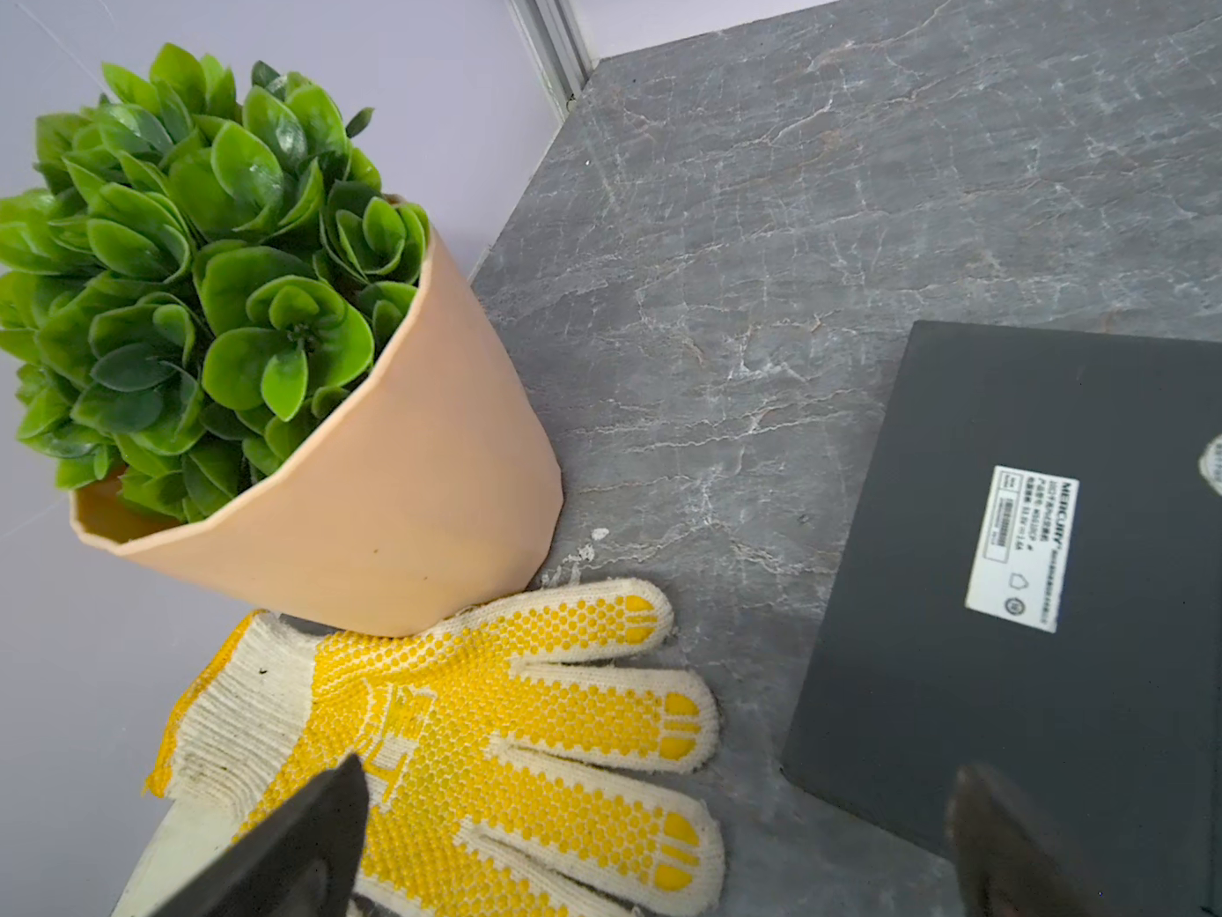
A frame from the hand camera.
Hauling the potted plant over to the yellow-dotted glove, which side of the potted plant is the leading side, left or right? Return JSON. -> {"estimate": "right"}
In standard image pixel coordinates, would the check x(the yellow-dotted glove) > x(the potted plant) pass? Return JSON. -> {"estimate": "yes"}
